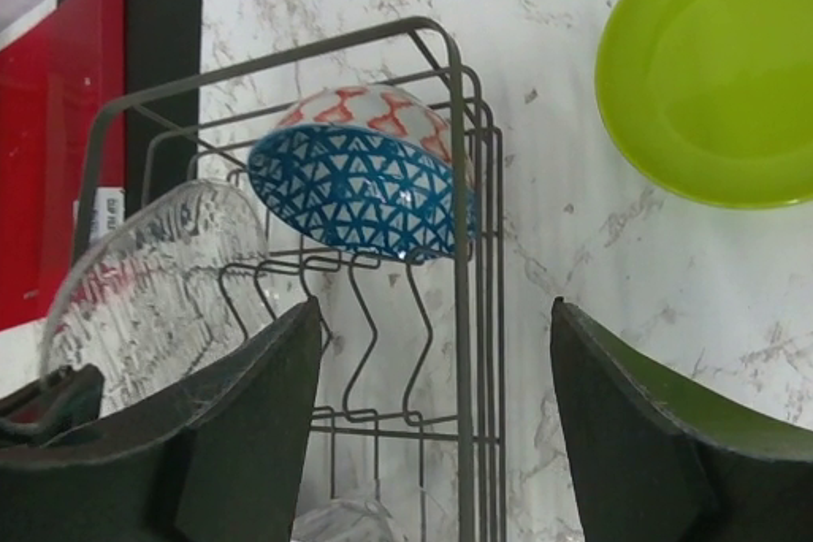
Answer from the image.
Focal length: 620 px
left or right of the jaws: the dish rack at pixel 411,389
left
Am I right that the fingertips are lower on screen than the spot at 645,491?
no
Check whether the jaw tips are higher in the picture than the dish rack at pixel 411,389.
yes
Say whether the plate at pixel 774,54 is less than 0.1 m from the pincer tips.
no
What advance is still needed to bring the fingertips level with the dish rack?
0.088 m
